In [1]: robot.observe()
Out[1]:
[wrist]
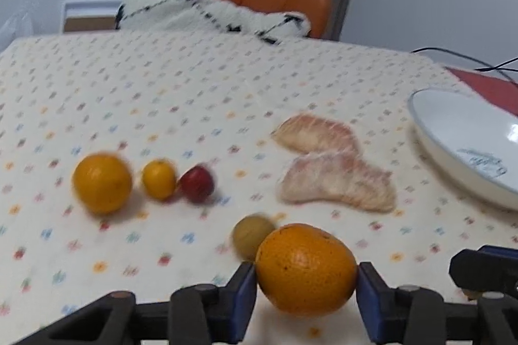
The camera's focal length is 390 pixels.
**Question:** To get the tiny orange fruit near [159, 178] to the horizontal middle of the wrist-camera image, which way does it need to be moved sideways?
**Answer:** right

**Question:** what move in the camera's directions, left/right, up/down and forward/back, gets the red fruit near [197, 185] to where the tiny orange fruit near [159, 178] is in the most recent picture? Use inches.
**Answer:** left by 0.9 inches, up by 0.2 inches and back by 0.2 inches

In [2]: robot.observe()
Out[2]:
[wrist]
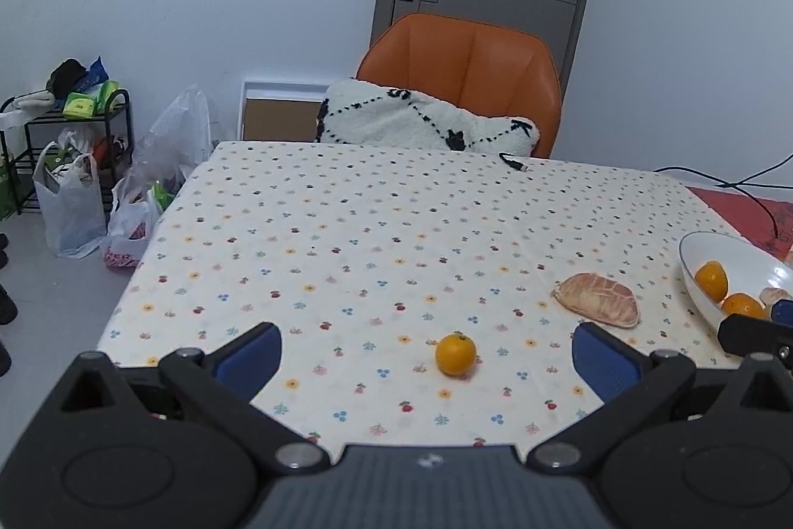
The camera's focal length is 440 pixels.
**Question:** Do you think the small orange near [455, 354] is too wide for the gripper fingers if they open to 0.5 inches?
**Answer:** yes

